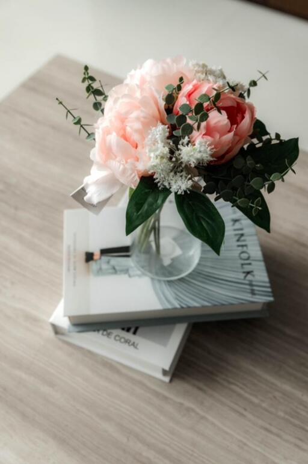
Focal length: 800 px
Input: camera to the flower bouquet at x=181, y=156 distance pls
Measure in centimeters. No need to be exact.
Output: It's 84 cm away.
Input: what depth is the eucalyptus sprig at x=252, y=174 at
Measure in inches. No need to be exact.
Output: It's roughly 35 in from the lens.
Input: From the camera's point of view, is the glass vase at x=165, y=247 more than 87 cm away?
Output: Yes
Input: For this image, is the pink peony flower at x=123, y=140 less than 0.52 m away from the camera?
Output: No
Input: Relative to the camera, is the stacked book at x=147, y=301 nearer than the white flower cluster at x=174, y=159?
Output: No
